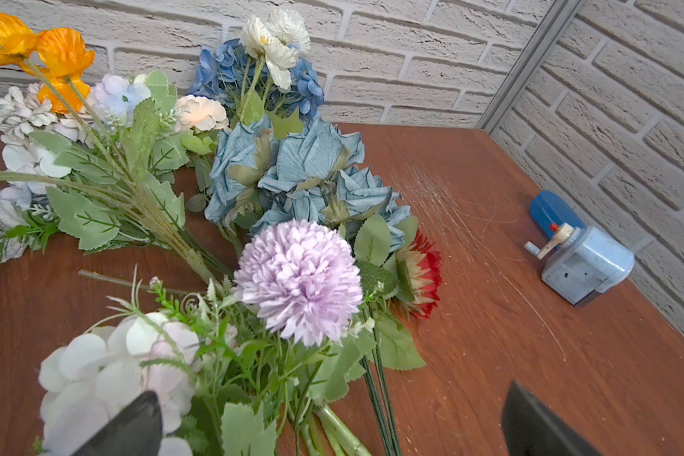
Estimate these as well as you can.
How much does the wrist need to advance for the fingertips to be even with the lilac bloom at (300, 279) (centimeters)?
6 cm

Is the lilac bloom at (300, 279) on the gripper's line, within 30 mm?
yes

